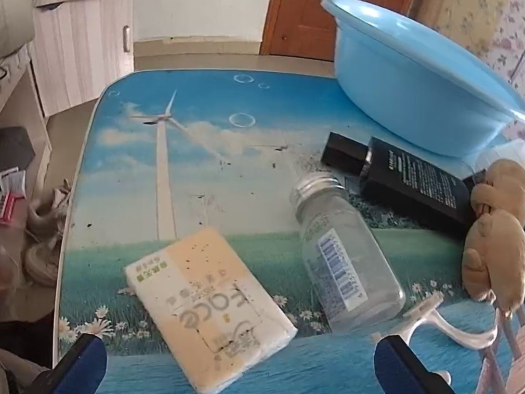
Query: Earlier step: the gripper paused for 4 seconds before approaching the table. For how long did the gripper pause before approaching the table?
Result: 4 seconds
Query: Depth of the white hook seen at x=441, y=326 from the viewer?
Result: 14.3cm
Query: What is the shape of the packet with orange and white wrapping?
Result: Rectangular, with a flat top
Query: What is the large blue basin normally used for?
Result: Holding water for washing
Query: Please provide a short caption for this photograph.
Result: Several household items rest on a table printed with a wind turbine and a flowery meadow.
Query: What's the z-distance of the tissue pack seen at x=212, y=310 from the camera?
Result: 12.2cm
